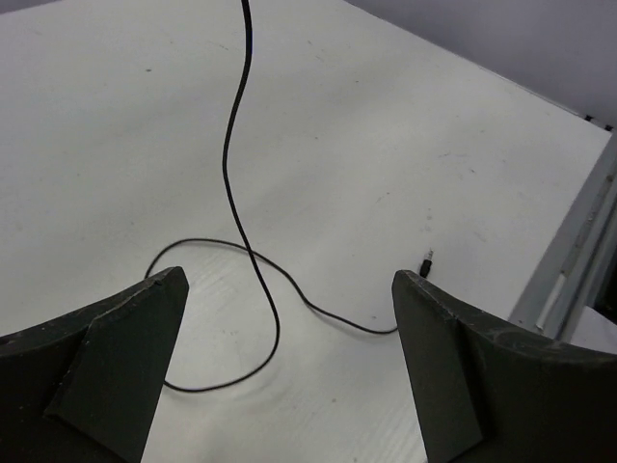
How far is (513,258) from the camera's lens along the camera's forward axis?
35.8cm

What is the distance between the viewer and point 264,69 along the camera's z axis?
1.624ft

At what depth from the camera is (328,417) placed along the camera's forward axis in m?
0.254

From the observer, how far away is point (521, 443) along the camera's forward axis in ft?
0.216

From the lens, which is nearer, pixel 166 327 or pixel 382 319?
pixel 166 327

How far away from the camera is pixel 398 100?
492 millimetres

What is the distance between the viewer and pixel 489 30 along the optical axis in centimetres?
59.8

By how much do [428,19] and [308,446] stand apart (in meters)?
0.684

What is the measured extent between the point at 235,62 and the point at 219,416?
0.430 m

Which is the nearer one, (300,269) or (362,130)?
(300,269)

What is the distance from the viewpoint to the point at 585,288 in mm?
347

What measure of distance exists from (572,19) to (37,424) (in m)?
0.715

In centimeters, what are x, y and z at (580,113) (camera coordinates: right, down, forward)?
(43.1, -18.8, 57.7)

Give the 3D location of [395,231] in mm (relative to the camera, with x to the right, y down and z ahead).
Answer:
(89, -3, 358)

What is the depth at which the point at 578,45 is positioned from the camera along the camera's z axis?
540mm

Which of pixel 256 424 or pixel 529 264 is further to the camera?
pixel 529 264

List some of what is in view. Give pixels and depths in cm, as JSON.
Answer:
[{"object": "plug", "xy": [425, 260], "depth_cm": 33.7}]

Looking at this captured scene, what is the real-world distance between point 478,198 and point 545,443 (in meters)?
0.380
